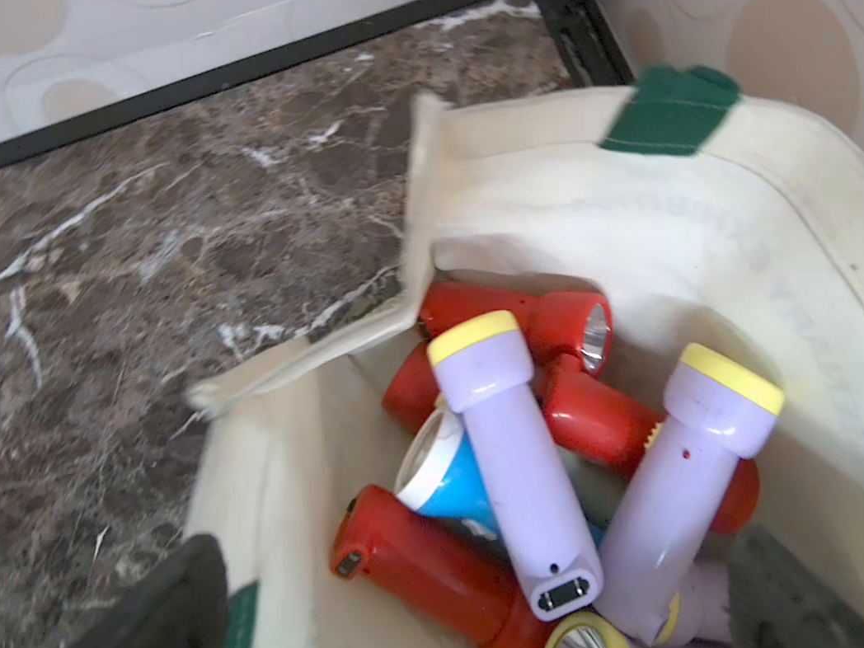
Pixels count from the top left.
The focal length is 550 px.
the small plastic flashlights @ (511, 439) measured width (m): 0.035
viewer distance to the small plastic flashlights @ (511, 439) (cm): 24.4
